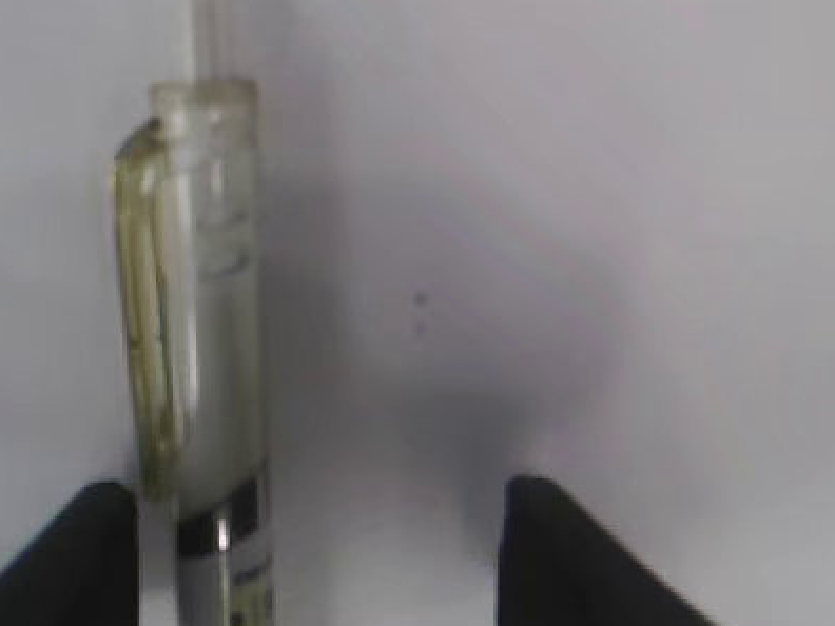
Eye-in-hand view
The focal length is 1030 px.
1. up/down in my cam frame to face the pen at [199, 445]
Up
2. How far does the pen at [199, 445] sit to either side of the jaws?
Left by 1.3 cm
